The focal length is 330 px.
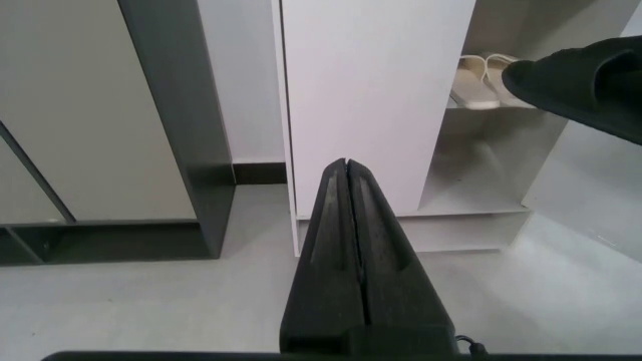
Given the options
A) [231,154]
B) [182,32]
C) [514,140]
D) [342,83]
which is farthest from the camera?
[231,154]

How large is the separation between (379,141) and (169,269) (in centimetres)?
54.9

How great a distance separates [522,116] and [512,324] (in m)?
0.434

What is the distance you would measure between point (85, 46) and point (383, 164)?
479 mm

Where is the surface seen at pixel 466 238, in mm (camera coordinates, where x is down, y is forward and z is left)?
(125, 765, -345)

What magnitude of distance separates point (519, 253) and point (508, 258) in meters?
0.034

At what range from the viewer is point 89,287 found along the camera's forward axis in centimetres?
71.1

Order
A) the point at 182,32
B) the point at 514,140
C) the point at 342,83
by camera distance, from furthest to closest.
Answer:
the point at 514,140, the point at 182,32, the point at 342,83

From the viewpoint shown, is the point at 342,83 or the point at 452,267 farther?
the point at 452,267

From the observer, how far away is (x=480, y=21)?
0.691 m

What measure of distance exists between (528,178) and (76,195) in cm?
88.5

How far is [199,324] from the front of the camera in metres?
0.655

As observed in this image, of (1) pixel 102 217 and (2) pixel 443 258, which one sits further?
(2) pixel 443 258

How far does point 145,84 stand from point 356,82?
1.009 ft

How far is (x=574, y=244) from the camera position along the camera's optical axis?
2.617 ft

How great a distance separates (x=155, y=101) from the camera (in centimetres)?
49.5

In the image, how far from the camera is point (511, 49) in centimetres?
72.7

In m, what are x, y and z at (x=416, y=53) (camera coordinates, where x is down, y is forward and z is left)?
(-0.185, 0.461, -0.137)

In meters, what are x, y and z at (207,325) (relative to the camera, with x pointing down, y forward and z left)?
(0.281, 0.654, 0.225)

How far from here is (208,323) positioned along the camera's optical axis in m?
0.657

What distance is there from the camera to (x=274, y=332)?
2.102ft

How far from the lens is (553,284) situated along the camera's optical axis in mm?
727
